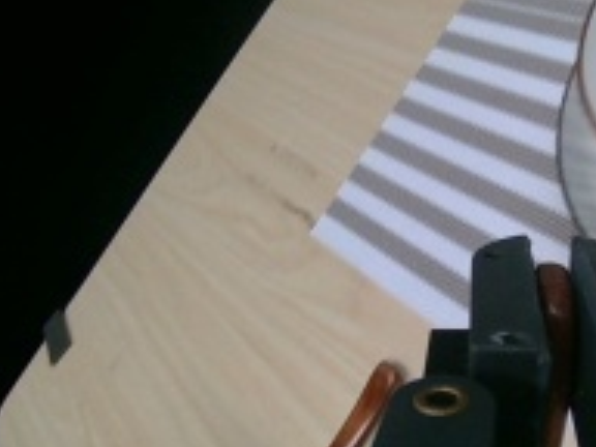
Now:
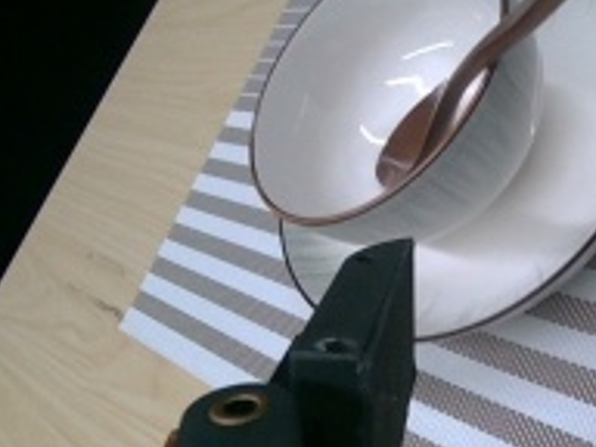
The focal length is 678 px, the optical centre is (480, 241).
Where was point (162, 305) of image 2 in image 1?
[365, 220]
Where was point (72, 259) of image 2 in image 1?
[252, 148]
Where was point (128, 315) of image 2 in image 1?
[321, 222]
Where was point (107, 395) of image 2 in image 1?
[294, 304]
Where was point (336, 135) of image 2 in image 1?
out of view
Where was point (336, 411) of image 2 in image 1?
on the gripper
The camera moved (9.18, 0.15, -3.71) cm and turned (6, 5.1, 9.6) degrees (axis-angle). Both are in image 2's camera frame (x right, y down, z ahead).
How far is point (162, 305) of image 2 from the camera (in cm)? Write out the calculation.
Match in image 1: (365, 220)
Lens distortion: small
With the camera's turn undone = (365, 220) rotated by (-6, -5.1, -9.6) degrees = (306, 316)
Parallax in x = 306 - 162 = 144 px
Pixels from centre = 306 - 480 = -174 px
Depth = (focal length * move right - pixels from centre * move ahead) / parallax = (678 * 9.18 - (-174) * (-3.71)) / 144 = (6224.04 - 645.54) / 144 = 5578.5 / 144 = 38.7 cm
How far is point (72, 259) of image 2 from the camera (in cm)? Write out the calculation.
Match in image 1: (252, 148)
Lens distortion: small
With the camera's turn undone = (252, 148) rotated by (-6, -5.1, -9.6) degrees = (178, 263)
Parallax in x = 178 - 72 = 106 px
Pixels from centre = 178 - 480 = -302 px
Depth = (focal length * move right - pixels from centre * move ahead) / parallax = (678 * 9.18 - (-302) * (-3.71)) / 106 = (6224.04 - 1120.42) / 106 = 5103.62 / 106 = 48.1 cm
